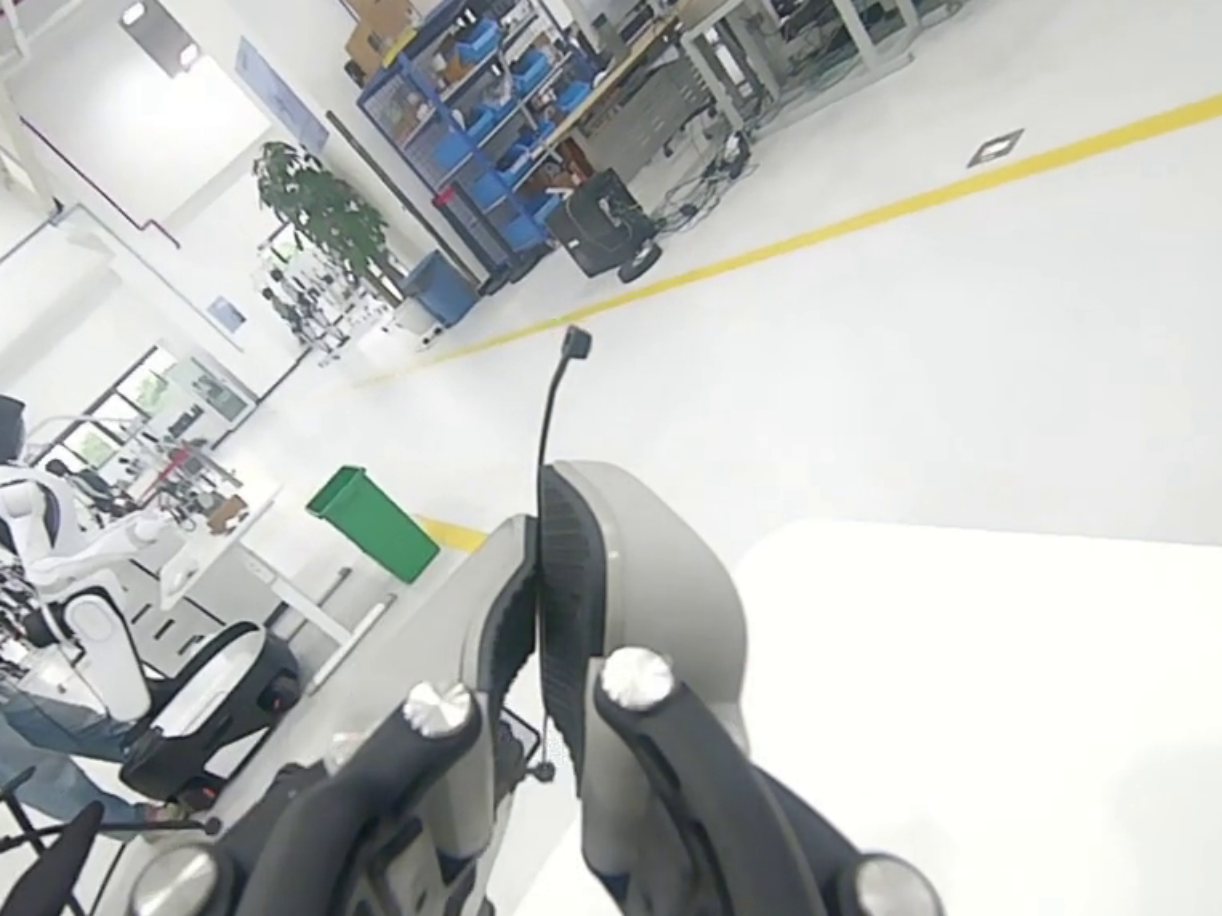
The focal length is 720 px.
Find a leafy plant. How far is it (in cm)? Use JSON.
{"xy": [300, 191], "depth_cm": 520.8}
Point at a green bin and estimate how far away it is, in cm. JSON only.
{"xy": [349, 502], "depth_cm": 262.3}
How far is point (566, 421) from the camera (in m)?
2.89
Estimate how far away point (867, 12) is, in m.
3.37
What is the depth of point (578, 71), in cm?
433.4
